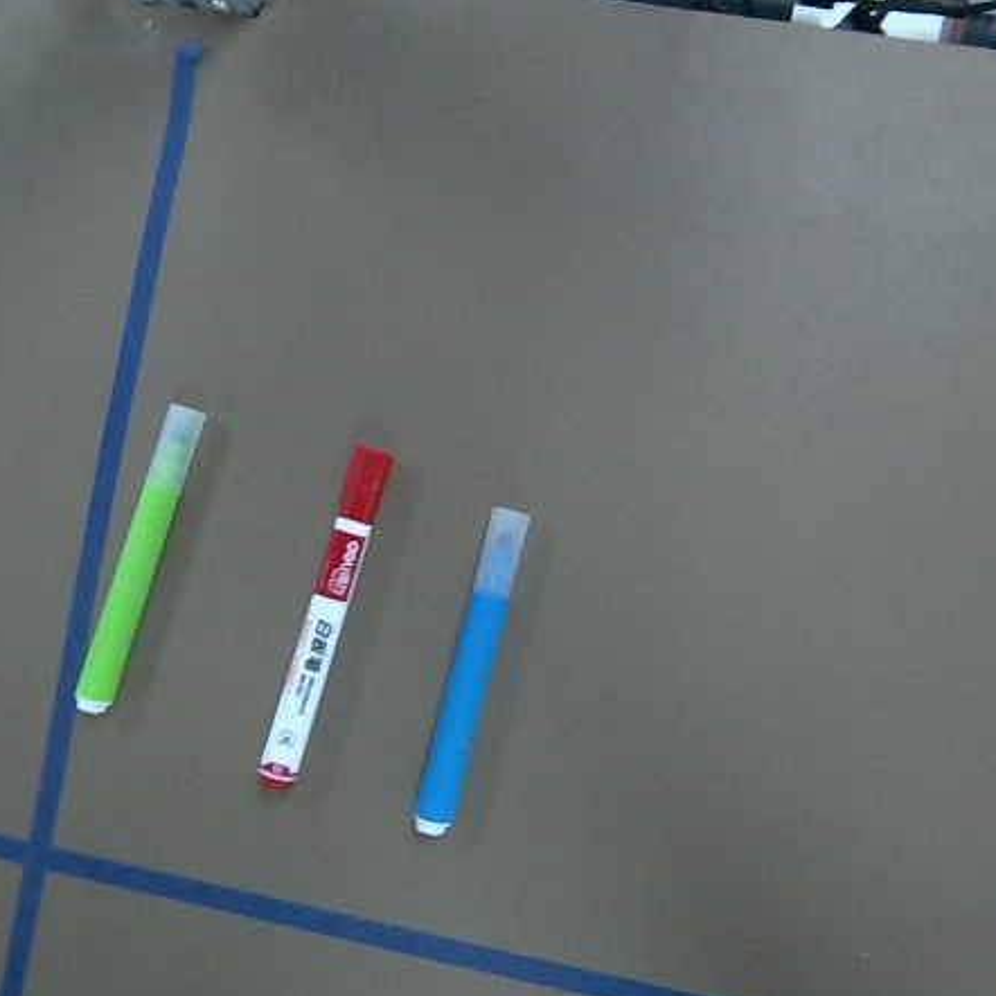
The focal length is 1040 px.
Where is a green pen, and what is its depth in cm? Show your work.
Pixel: (100, 683)
Edge pixels: (89, 713), (187, 408)
Apparent span = √((187 - 89)² + (713 - 408)²) = 320 px
Physical span ≈ 13.2 cm
Distance from the camera = focal length · physical span / apparent span = 1040 · 13.2 / 320 = 42.9 cm
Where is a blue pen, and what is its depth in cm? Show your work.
Pixel: (469, 677)
Edge pixels: (429, 833), (511, 510)
Apparent span = √((511 - 429)² + (833 - 510)²) = 333 px
Physical span ≈ 13.2 cm
Distance from the camera = focal length · physical span / apparent span = 1040 · 13.2 / 333 = 41.2 cm
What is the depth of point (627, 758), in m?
0.411
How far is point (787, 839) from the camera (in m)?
0.403
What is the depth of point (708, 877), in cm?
40.5
